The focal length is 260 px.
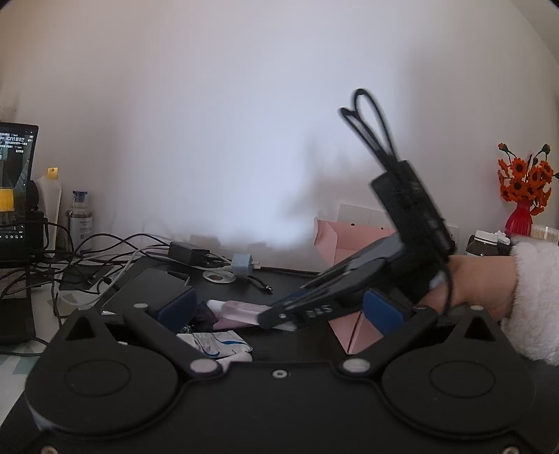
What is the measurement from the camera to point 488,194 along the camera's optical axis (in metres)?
0.68

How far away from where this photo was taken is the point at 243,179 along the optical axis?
538mm

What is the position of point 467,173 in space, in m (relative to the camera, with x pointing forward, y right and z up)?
(0.645, 0.583, 0.168)

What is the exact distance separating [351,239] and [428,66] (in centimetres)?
59.0

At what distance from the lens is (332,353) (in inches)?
10.68

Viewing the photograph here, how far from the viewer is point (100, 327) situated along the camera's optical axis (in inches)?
2.64

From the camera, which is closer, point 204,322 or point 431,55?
point 204,322

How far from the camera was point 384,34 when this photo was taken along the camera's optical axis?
1.733 feet

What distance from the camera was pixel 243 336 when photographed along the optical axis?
0.919ft

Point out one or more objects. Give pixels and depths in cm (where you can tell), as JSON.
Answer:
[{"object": "black charger", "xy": [190, 253], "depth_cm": 43.8}, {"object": "blue plug", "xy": [243, 264], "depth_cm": 44.2}, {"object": "black desk mat", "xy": [290, 279], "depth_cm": 50.2}, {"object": "pink box", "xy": [353, 244]}, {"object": "pink tube", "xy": [241, 311]}]

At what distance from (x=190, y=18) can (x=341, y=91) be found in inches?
16.25

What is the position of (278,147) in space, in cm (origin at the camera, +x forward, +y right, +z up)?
(54.0, -0.5, 17.1)

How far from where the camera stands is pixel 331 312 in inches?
6.58

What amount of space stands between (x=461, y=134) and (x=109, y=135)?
949mm

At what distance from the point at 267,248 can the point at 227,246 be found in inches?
3.42

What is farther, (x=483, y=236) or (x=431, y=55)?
(x=431, y=55)

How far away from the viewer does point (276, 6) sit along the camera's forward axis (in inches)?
18.72

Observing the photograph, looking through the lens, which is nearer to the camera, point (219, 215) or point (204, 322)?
point (204, 322)
